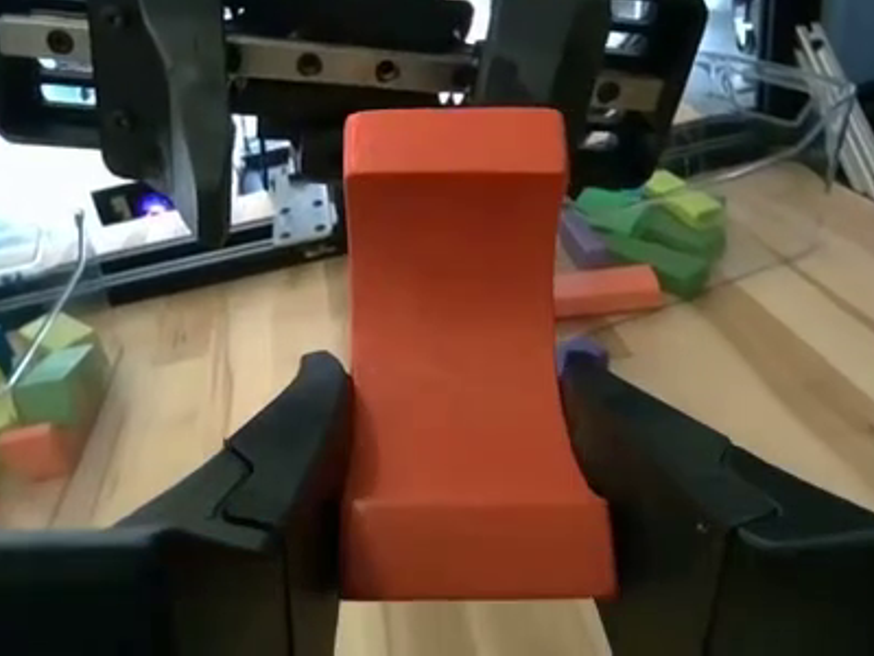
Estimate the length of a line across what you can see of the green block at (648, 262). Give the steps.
Physical span: about 6.1 cm
Edge pixels: (615, 252), (706, 282)
Span in pixels = sqrt((706 - 615)^2 + (282 - 252)^2) = 96 px
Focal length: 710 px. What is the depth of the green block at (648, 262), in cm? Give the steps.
Distance from the camera = focal length * physical span / span in pixels = 710 * 6.1 / 96 = 45.1 cm
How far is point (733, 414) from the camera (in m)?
0.36
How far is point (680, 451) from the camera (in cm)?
7.2
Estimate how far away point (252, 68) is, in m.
0.18
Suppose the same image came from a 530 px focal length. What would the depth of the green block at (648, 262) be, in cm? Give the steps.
Distance from the camera = focal length * physical span / span in pixels = 530 * 6.1 / 96 = 33.7 cm
